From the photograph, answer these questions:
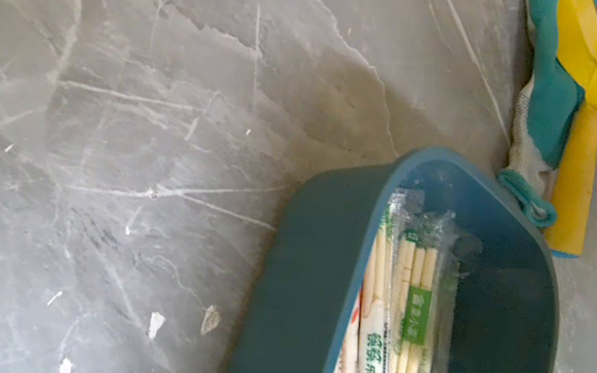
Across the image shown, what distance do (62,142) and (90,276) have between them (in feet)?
0.17

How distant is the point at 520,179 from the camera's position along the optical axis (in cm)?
41.6

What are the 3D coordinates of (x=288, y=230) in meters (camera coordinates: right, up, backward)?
(-0.007, -0.019, -0.256)

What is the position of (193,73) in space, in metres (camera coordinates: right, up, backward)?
(-0.048, 0.048, -0.228)

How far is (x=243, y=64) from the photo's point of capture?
0.819 ft

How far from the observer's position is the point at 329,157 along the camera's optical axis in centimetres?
29.4

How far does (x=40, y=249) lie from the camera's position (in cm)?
17.8

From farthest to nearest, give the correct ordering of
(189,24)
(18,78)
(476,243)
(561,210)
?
(561,210) > (476,243) > (189,24) > (18,78)

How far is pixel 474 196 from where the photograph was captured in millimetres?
280

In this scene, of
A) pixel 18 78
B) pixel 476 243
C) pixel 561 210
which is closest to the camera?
pixel 18 78

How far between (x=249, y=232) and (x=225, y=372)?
2.45 inches

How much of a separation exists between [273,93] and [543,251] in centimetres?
15.7

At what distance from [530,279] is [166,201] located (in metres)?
0.20

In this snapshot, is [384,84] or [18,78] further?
[384,84]

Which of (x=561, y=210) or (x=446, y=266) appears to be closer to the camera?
(x=446, y=266)

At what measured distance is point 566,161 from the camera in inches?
17.93

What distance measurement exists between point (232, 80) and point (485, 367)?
0.686ft

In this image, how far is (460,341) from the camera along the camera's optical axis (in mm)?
341

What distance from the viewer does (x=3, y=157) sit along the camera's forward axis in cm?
16.7

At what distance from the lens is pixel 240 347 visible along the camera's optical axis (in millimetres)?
244

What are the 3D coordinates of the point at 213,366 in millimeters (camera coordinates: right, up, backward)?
(-41, -78, -240)

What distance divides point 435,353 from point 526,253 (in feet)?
0.22
